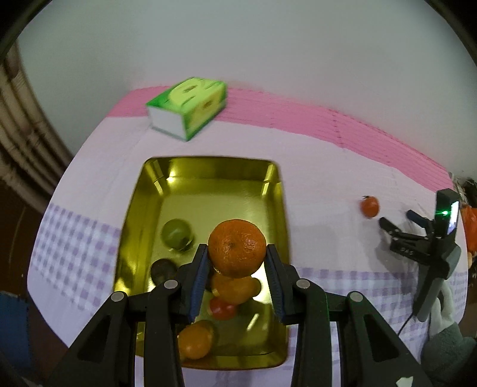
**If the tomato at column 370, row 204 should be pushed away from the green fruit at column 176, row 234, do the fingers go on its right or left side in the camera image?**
left

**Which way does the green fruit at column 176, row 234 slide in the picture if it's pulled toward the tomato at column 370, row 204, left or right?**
right

